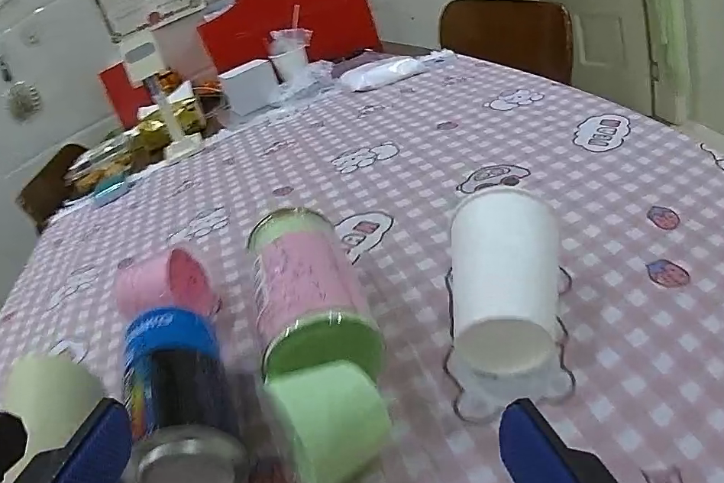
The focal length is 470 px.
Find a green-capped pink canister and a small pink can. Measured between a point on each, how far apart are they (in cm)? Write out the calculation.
Green-capped pink canister: at (313, 314), depth ≈ 22.9 cm
Small pink can: at (172, 280), depth ≈ 33.4 cm
Gap in the image plane ≈ 10.4 cm
Depth gap = 33.4 - 22.9 = 10.5 cm
Distance = √(gap in the image plane² + depth gap²) = √(10.4² + 10.5²) = 14.8 cm
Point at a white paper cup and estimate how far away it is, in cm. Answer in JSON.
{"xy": [504, 235], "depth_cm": 23.5}
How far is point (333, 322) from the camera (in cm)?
22.7
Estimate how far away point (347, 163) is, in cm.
52.7
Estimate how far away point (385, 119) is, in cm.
60.8
